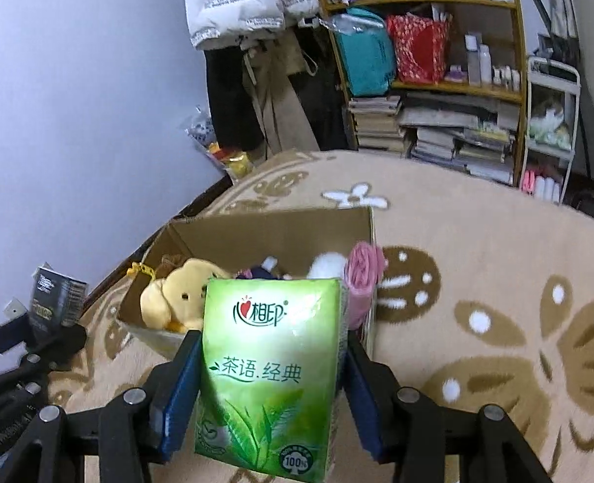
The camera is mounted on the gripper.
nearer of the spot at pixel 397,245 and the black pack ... the black pack
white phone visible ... 0
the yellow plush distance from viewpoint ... 26.2 cm
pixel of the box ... 272,227
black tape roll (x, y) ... not in this picture
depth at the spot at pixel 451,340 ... 27.4 cm
